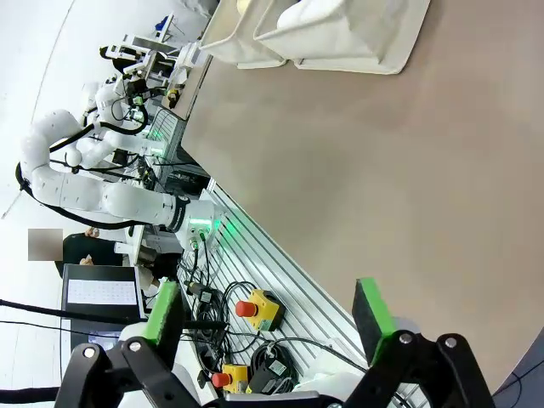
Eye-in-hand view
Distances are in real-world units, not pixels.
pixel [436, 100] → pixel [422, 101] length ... 0.8in
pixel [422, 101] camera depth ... 13.4in
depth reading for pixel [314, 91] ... 20.8in
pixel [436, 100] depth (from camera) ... 12.8in
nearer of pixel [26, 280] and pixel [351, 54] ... pixel [351, 54]
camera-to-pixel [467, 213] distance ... 10.9in
